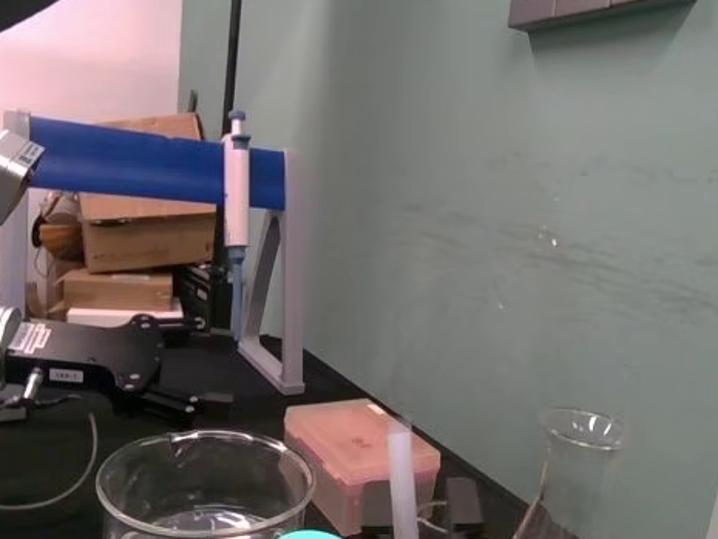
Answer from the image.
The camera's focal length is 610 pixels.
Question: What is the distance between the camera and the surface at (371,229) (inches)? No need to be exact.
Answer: around 49 inches

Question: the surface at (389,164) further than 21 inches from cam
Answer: yes

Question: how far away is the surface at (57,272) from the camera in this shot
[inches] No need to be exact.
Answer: around 83 inches

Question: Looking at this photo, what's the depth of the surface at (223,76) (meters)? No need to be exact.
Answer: around 2.14 meters

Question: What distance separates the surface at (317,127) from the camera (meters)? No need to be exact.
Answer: around 1.45 meters

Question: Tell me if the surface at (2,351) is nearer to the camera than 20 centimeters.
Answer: no

